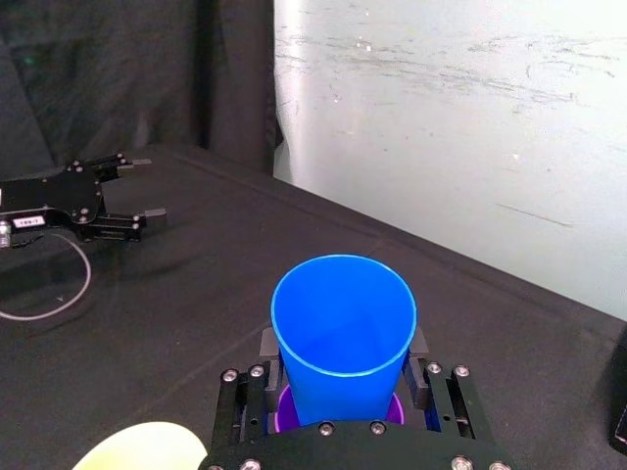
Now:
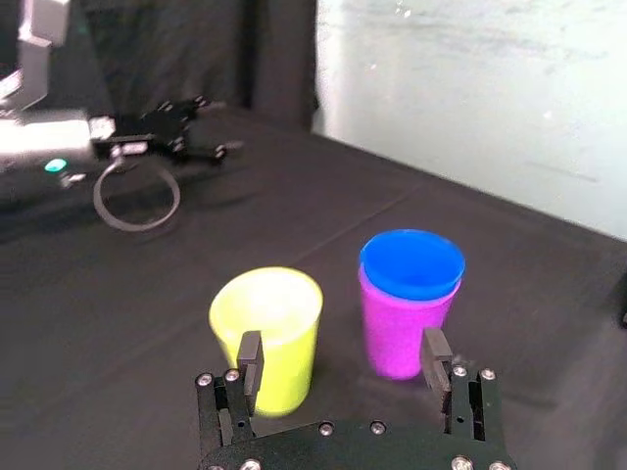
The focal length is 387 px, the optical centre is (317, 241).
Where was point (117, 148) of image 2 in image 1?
[3, 225]
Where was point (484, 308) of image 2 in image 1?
hidden
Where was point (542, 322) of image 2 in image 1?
[517, 439]
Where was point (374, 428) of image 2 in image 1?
on the gripper
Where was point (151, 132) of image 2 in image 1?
[47, 205]
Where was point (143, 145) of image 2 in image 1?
[38, 218]
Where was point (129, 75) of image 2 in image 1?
[67, 115]
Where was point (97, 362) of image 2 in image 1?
out of view
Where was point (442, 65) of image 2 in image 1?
[406, 101]
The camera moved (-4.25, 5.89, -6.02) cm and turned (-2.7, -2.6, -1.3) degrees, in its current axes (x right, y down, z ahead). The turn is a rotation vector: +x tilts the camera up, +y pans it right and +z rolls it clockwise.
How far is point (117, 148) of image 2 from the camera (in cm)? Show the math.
In image 1: (3, 225)
Lens distortion: small
With the camera's turn undone = (3, 225) rotated by (2.7, 2.6, 1.3) degrees = (31, 201)
Parallax in x = 31 - 117 = -86 px
Pixels from centre = 31 - 317 = -286 px
Depth = (focal length * move right - pixels from centre * move ahead) / parallax = (387 * (-4.25) - (-286) * (-6.02)) / (-86) = (-1644.75 - 1721.72) / (-86) = -3366.47 / (-86) = 39.1 cm
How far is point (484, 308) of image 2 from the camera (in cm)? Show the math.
In image 1: hidden, so can't triangulate
Depth ~ 33.6 cm
